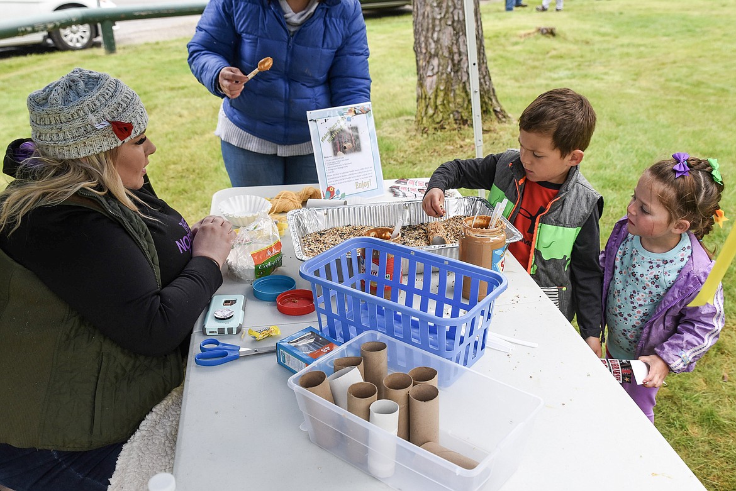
Operator: Does the toilet paper roll at <312, 408> fit in 0.088 m of space side to side?
A) Yes
B) No
Robot: A
Operator: Which thing is bigger actually, the aluminum foil pan or the cardboard tube at <362, 412>?
A) the aluminum foil pan
B) the cardboard tube
Robot: A
Operator: How about the peanut butter jar at <481, 248>, does it exceed 0.17 m across?
A) No
B) Yes
Robot: A
Operator: Report the longest visible dimension of the toilet paper roll at <312, 408>. No need to be exact.
Robot: 0.1 m
